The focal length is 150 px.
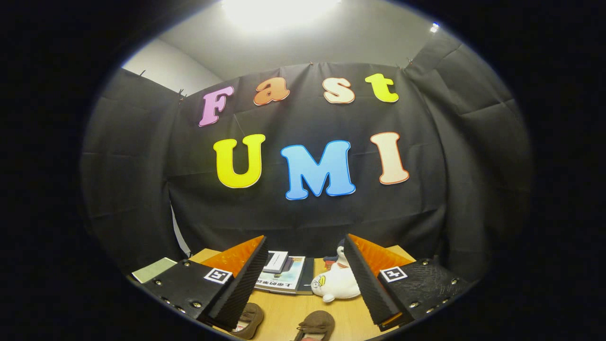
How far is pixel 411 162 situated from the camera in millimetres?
706

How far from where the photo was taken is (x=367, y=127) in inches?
29.53

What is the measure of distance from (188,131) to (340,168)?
110.2 centimetres

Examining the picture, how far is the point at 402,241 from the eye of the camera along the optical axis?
2.221 ft

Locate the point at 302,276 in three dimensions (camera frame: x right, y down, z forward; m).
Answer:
(-0.020, 0.433, 0.471)

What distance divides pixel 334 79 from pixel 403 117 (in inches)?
19.87

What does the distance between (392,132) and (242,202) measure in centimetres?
93.0

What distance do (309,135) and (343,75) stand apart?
1.817ft

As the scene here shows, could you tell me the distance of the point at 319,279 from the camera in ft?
1.299

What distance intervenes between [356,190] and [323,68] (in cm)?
93.1

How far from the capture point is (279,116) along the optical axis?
797mm

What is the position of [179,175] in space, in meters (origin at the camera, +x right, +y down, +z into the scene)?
(-0.919, -0.006, 0.828)

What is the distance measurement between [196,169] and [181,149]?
0.276m

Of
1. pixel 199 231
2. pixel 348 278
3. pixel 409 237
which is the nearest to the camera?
pixel 348 278

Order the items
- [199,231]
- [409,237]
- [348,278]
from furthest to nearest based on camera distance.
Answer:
[199,231] → [409,237] → [348,278]

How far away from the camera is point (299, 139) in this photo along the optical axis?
0.777m

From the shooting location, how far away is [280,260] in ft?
1.736

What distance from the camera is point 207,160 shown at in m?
0.814

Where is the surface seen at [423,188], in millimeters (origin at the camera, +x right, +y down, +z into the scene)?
(635, 76, 687)

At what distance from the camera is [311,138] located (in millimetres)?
773

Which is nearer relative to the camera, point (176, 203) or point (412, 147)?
point (412, 147)
